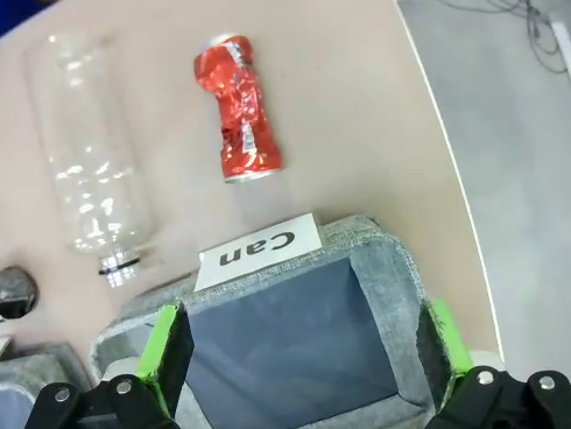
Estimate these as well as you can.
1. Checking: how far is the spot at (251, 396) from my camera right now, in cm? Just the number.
41.0
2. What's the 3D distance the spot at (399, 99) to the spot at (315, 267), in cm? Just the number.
17.7
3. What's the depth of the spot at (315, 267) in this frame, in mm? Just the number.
390
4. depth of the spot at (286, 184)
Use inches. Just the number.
15.5
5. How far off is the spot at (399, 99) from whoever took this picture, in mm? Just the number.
383
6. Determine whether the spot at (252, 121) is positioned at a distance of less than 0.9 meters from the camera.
yes
